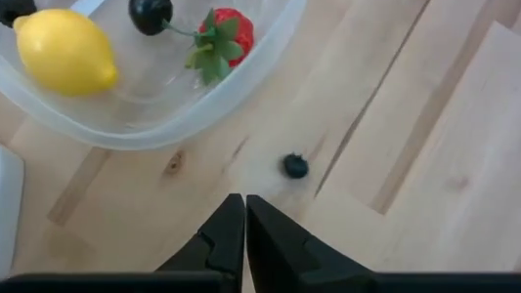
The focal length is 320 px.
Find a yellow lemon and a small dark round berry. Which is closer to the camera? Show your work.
Yellow lemon: at (64, 45), depth ≈ 18.0 cm
Small dark round berry: at (296, 173), depth ≈ 21.1 cm
Compare the depths: 18.0 < 21.1
Answer: yellow lemon
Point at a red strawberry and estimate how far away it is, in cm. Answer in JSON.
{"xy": [225, 13], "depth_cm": 19.5}
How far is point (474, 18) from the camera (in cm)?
24.2
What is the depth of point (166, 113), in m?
0.210
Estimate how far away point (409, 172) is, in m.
0.225
